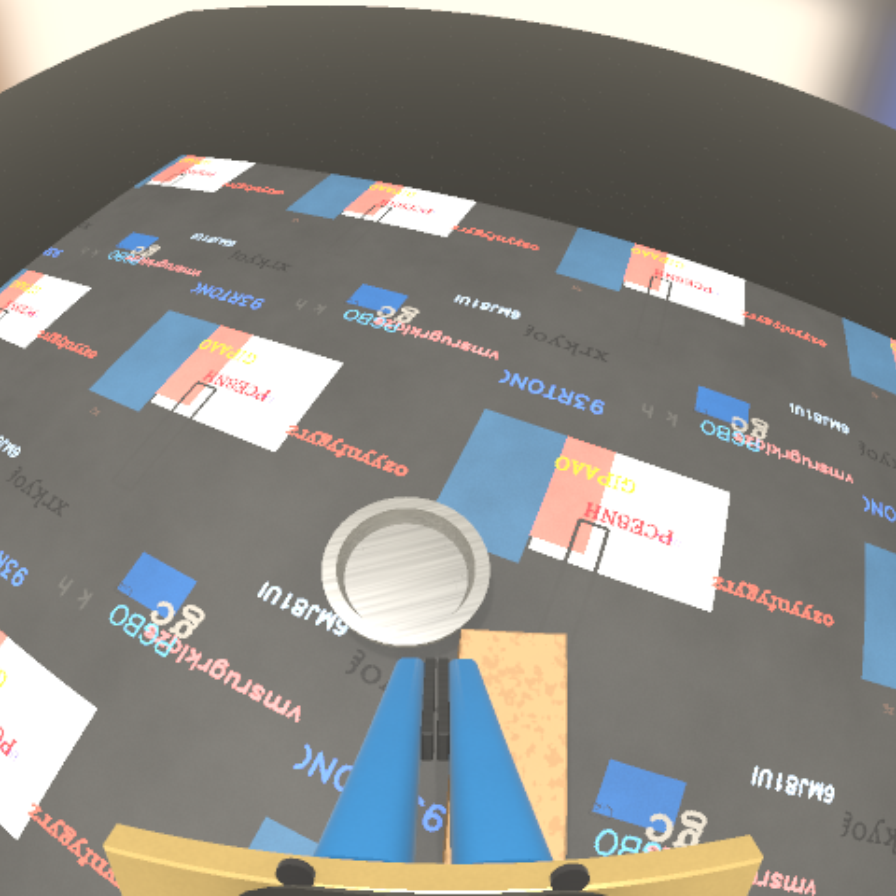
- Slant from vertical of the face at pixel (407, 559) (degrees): 90
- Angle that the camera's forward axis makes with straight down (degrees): 39
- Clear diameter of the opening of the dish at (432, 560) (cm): 4.6
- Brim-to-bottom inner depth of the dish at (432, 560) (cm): 0.7
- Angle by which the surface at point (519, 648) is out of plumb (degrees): 90
